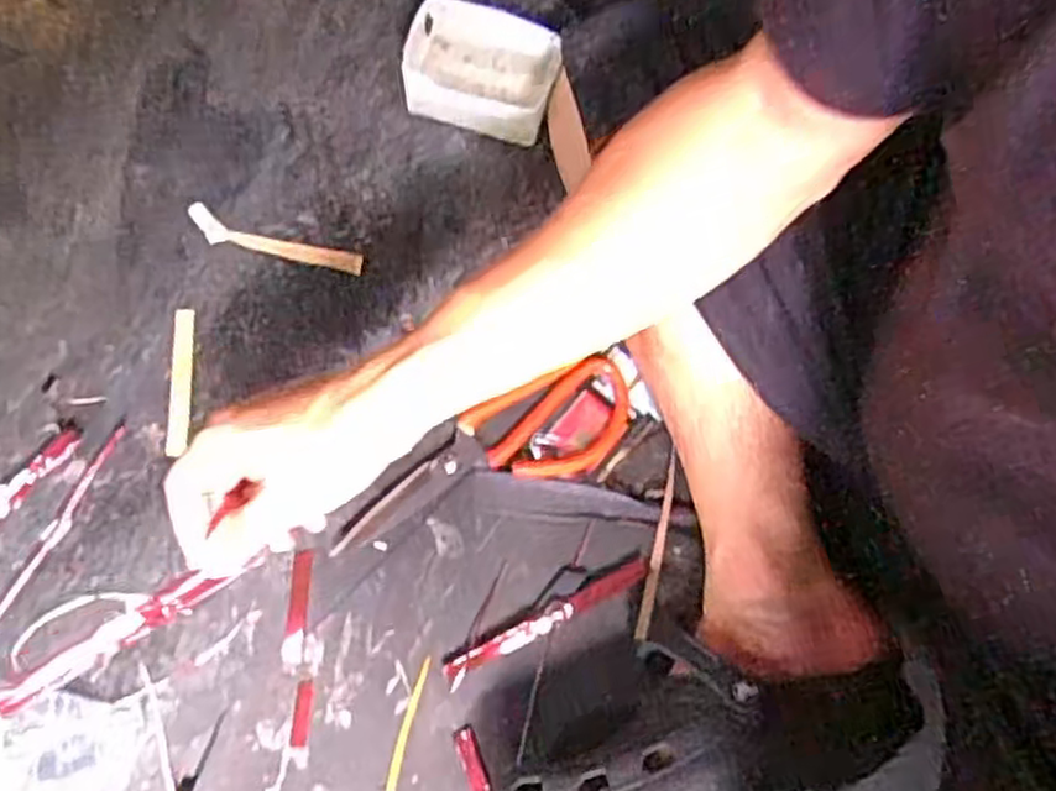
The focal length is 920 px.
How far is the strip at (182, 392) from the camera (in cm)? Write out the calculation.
Edges: (187, 308), (176, 457)
Actual span ≈ 10.0 cm
Span in the image = √((187 − 176)² + (457 − 308)²) = 149 px
Distance = focal length × actual span / span in the image = 920 × 10.0 / 149 = 61.7 cm
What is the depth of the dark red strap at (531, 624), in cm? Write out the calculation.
Edges: (446, 675), (645, 561)
Actual span ≈ 14.9 cm
Span in the image = √((645 − 446)² + (675 − 561)²) = 229 px
Distance = focal length × actual span / span in the image = 920 × 14.9 / 229 = 59.9 cm
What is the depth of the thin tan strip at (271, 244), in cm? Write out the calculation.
Edges: (189, 218), (361, 274)
Actual span ≈ 12.6 cm
Span in the image = √((361 − 189)² + (274 − 218)²) = 181 px
Distance = focal length × actual span / span in the image = 920 × 12.6 / 181 = 64.0 cm
